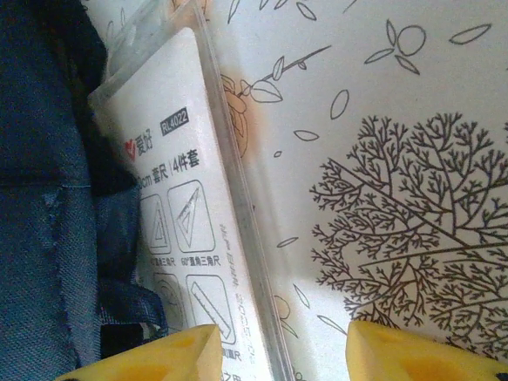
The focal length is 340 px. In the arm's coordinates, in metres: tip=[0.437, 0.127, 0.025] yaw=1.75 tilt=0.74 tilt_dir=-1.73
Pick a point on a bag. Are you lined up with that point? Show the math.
Bag: at (39, 227)
Going straight down, the gripper lands at: (311, 320)
Offset right in the picture ~ -0.086 m
Offset up in the picture ~ 0.025 m
Picture right, in the arm's axes = (cos(yaw), sin(yaw)) = (cos(1.75), sin(1.75)) = (-0.178, 0.984)
Picture up, in the arm's axes = (-sin(yaw), cos(yaw)) = (-0.984, -0.178)
Move = offset right * picture right + offset up * picture up = -0.086 * (-0.178, 0.984) + 0.025 * (-0.984, -0.178) = (-0.009, -0.089) m
Goal = tip + move = (0.437, 0.127) + (-0.009, -0.089) = (0.428, 0.038) m
Length of the move = sqrt((-0.009)**2 + (-0.089)**2) = 0.089 m
Lined up (within 0.02 m)? 0.089 >= 0.02, so no
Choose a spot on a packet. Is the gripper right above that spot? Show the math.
Packet: at (179, 218)
Going straight down, the gripper lands at: (311, 320)
Offset right in the picture ~ -0.062 m
Offset up in the picture ~ 0.023 m
Picture right, in the arm's axes = (cos(yaw), sin(yaw)) = (cos(1.75), sin(1.75)) = (-0.178, 0.984)
Picture up, in the arm's axes = (-sin(yaw), cos(yaw)) = (-0.984, -0.178)
Move = offset right * picture right + offset up * picture up = -0.062 * (-0.178, 0.984) + 0.023 * (-0.984, -0.178) = (-0.012, -0.065) m
Goal = tip + move = (0.437, 0.127) + (-0.012, -0.065) = (0.425, 0.062) m
Length of the move = sqrt((-0.012)**2 + (-0.065)**2) = 0.066 m
Lined up (within 0.02 m)? 0.066 >= 0.02, so no
